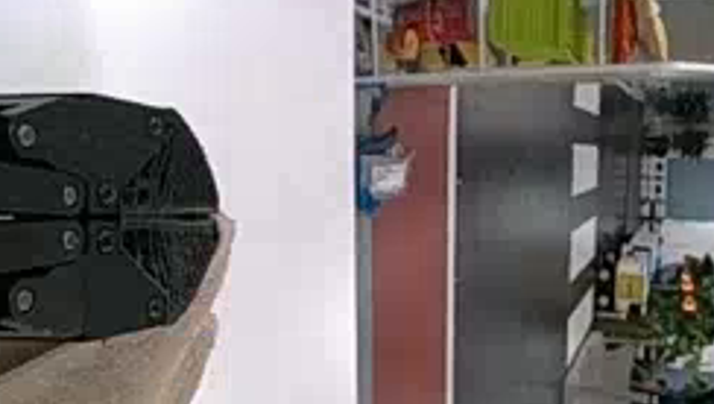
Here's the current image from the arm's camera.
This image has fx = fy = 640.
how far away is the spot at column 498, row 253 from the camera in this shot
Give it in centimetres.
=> Roughly 407.5 centimetres.
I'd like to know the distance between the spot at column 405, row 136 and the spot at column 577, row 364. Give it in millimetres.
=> Roughly 5277 millimetres.
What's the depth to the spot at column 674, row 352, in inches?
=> Roughly 325.2 inches.
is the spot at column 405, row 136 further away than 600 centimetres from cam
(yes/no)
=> No.
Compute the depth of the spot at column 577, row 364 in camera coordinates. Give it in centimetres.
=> Roughly 699.3 centimetres.
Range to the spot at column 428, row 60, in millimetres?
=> Roughly 1649 millimetres.
